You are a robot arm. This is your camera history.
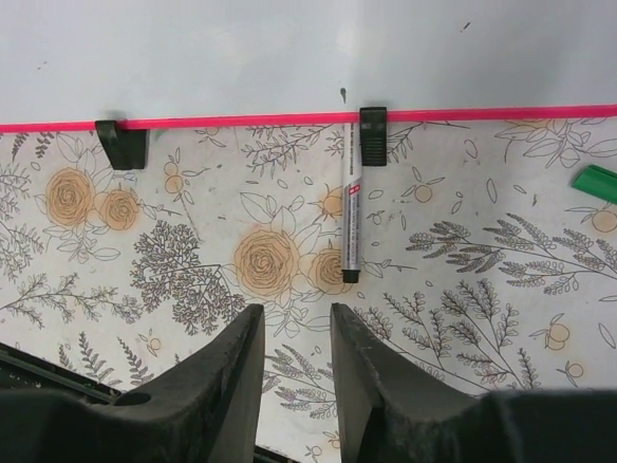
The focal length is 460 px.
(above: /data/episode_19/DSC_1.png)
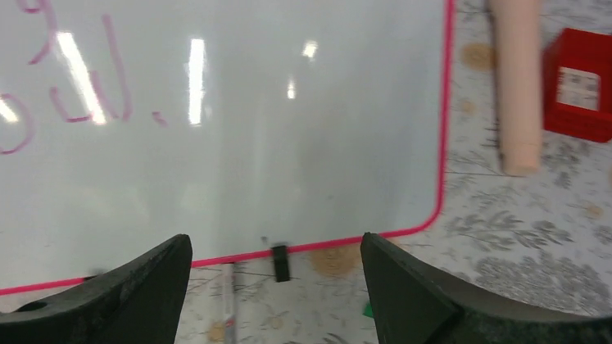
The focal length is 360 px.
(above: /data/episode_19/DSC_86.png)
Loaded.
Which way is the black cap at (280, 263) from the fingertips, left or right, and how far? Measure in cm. 0.4cm to the right
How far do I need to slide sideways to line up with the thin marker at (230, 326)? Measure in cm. 3.7cm to the left
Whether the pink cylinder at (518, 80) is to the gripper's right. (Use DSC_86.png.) yes
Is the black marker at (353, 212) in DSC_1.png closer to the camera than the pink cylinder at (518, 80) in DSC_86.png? yes
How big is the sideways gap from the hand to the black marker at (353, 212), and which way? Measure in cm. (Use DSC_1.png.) 3.0cm to the right
